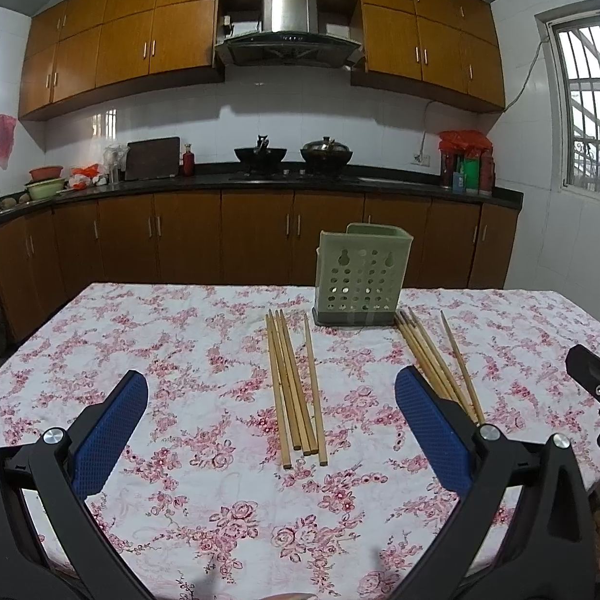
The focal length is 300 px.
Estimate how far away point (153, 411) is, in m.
0.276
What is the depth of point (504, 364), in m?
0.330
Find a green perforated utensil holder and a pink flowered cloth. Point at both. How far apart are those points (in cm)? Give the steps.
Green perforated utensil holder: pixel (362, 262), depth ≈ 40.8 cm
Pink flowered cloth: pixel (198, 504), depth ≈ 18.4 cm
Offset across the image ≈ 27.8 cm
Depth offset = 40.8 - 18.4 = 22.4 cm
Straight-line distance = sqrt(offset across the image^2 + depth offset^2) = sqrt(27.8^2 + 22.4^2) = 35.7 cm
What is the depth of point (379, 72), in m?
1.401
